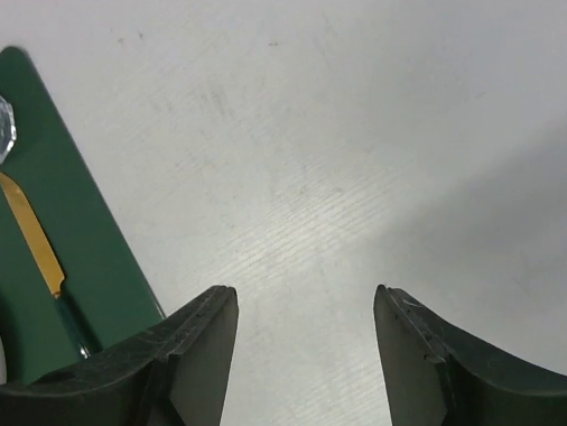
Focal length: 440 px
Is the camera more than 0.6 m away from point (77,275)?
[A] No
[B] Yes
A

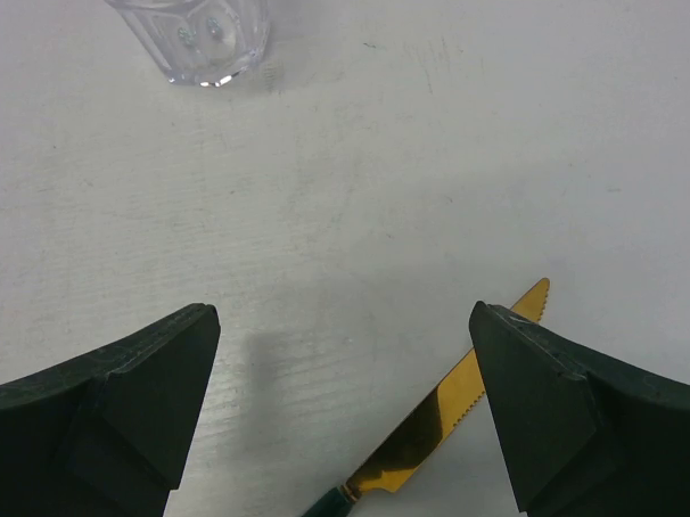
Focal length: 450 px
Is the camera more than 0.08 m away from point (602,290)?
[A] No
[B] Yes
B

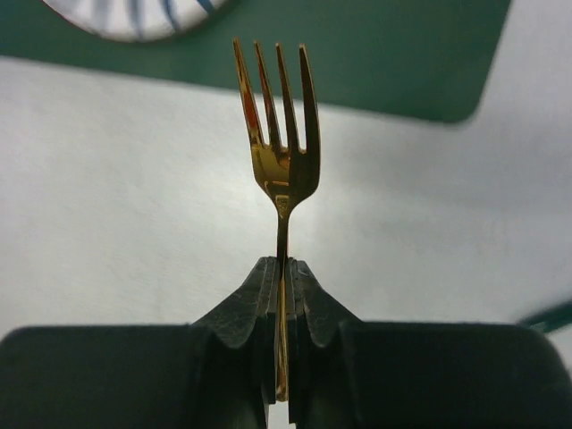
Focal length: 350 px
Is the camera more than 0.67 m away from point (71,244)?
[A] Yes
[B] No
B

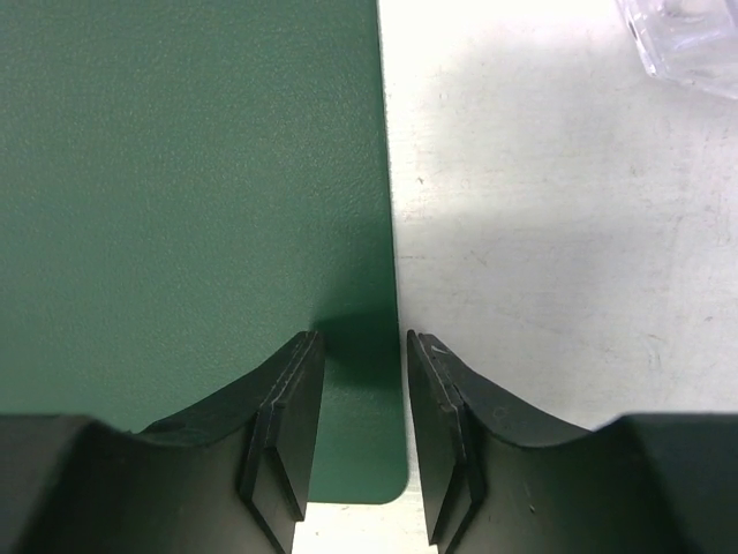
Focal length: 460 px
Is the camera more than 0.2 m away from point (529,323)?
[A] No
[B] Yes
A

